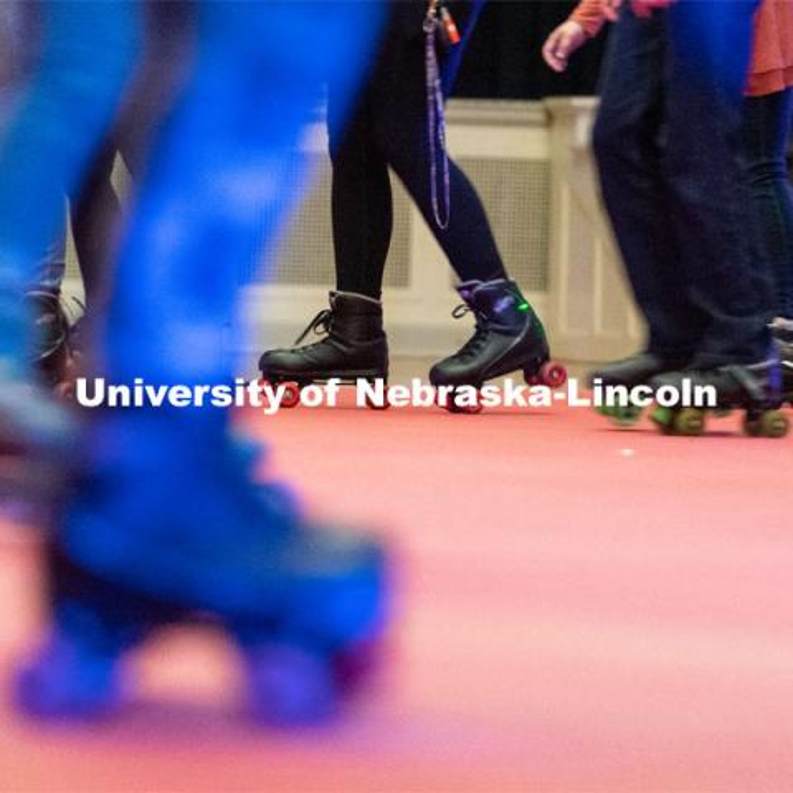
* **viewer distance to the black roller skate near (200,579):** 7.4 ft
